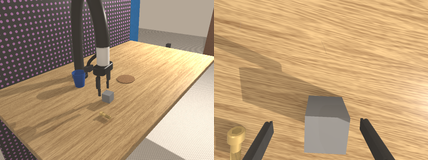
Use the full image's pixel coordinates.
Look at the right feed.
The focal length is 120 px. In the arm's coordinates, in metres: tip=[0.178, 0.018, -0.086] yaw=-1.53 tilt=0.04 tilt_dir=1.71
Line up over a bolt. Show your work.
Bolt: at (236, 142)
Spot straight below the gripper: (316, 121)
Offset right in the image ≈ -0.094 m
Offset up in the image ≈ -0.045 m
Image right, in the arm's axes = (cos(yaw), sin(yaw)) = (cos(-1.53), sin(-1.53)) = (0.041, -0.999)
Image up, in the arm's axes = (-sin(yaw), cos(yaw)) = (0.999, 0.041)
Move = offset right × image right + offset up × image up = -0.094 × (0.041, -0.999) + (-0.045) × (0.999, 0.041) = (-0.049, 0.092) m
Goal = tip + move = (0.178, 0.018) + (-0.049, 0.092) = (0.129, 0.110) m
Distance to move = √((-0.049)² + 0.092²) = 0.104 m
Already lined up (within 0.02 m)? 0.104 ≥ 0.02, so no
